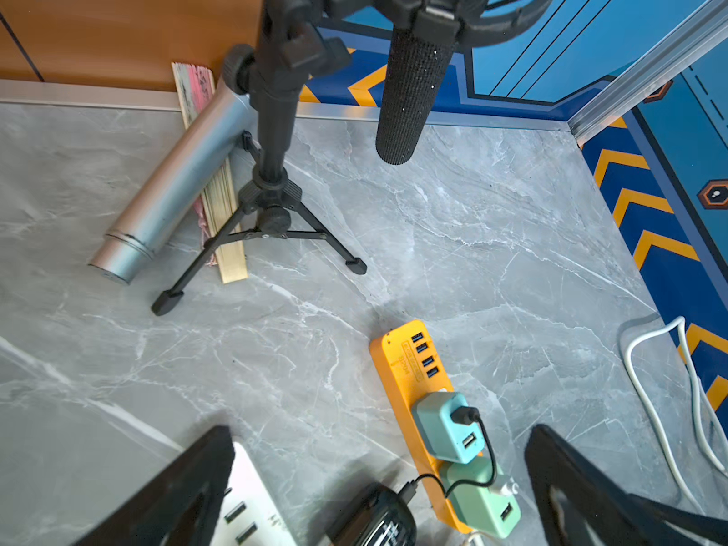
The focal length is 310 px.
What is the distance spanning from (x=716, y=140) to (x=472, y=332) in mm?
501

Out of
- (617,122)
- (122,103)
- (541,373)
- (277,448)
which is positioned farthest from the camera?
(617,122)

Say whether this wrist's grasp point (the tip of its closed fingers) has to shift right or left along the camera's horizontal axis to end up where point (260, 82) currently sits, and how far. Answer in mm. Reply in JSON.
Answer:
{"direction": "left", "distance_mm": 53}

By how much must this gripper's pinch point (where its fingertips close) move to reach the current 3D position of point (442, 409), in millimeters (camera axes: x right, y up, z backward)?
(52, -44, -126)

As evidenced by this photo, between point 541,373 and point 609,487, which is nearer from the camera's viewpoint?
point 609,487

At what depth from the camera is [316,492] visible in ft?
0.801

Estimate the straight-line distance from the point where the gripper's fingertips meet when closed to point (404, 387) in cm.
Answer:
17.3

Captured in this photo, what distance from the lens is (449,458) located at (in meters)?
0.223

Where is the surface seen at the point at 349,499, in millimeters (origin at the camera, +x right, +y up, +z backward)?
(-11, -170, -250)

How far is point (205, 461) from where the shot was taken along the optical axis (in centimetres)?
8.2

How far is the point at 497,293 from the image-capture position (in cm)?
36.6

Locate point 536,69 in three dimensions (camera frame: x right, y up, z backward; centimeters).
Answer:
(26.0, 28.7, -43.9)

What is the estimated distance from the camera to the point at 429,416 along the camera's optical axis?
0.759ft

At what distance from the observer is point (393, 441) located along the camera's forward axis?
0.274 m

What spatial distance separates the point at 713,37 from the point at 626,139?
15.6cm

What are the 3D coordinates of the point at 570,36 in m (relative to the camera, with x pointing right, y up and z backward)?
(0.284, 0.305, -0.398)

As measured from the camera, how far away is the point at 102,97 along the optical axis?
0.293 meters

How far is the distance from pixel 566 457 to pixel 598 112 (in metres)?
0.698

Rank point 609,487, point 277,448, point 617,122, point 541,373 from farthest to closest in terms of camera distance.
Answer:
point 617,122 → point 541,373 → point 277,448 → point 609,487

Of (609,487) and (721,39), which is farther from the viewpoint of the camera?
(721,39)

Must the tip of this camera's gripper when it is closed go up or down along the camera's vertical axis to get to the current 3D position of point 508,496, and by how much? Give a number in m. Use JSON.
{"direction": "down", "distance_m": 0.100}

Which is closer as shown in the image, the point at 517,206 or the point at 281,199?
the point at 281,199

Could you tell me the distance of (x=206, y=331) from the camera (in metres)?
0.254

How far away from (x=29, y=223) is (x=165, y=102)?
15.0cm

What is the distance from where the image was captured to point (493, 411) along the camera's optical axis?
31.6cm

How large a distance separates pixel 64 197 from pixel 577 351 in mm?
547

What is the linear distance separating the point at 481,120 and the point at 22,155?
513mm
